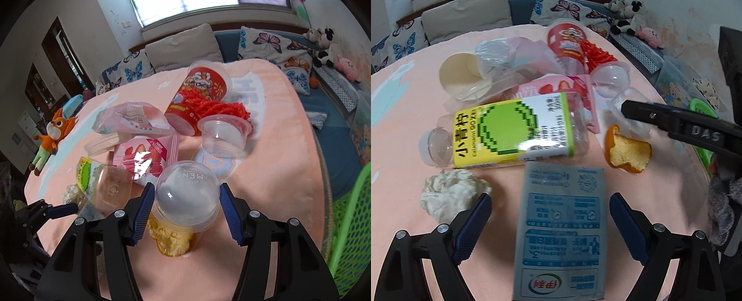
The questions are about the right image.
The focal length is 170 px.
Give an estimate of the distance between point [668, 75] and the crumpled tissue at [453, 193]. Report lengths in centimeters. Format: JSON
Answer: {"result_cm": 99.1}
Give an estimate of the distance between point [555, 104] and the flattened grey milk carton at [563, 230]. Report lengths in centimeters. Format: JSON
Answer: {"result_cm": 9.2}
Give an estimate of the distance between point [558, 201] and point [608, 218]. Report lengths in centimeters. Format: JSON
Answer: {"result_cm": 6.8}
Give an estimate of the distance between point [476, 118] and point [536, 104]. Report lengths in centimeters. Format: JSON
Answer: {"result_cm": 5.1}
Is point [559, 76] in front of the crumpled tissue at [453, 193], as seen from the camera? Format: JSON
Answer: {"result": false}
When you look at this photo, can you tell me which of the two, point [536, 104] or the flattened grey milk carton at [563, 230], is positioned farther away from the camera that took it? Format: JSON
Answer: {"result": "point [536, 104]"}
